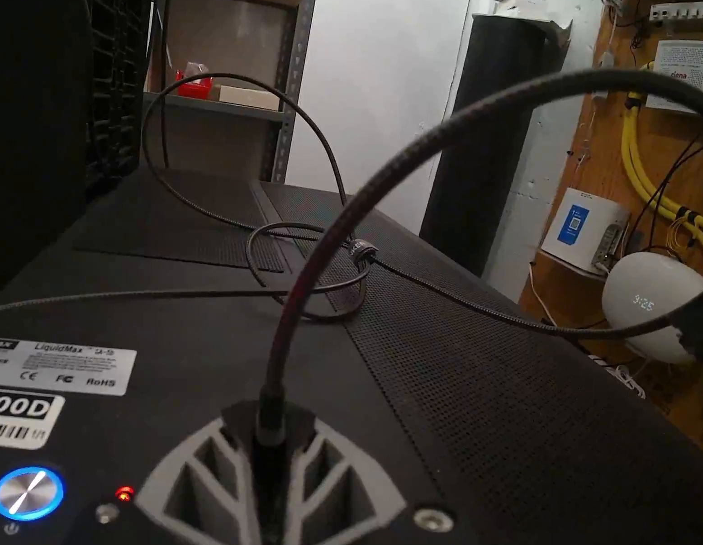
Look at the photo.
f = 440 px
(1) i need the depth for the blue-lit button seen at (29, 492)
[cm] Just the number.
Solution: 8.9
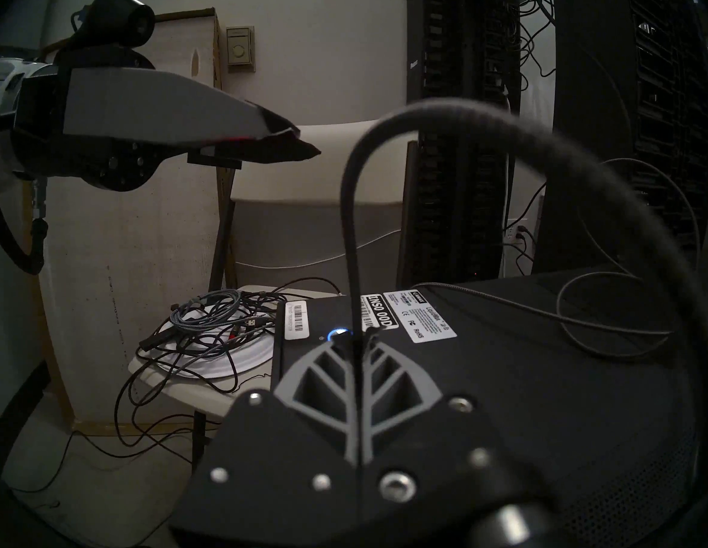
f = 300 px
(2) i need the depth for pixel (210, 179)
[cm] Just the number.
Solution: 76.0
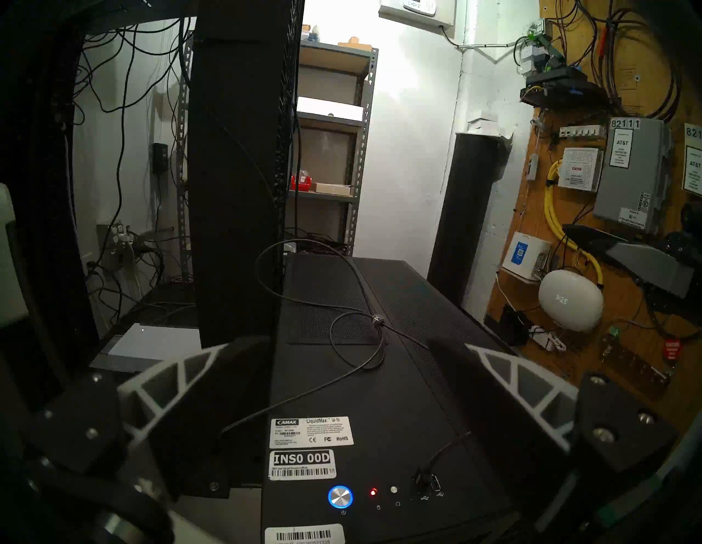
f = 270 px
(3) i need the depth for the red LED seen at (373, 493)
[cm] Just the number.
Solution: 17.5
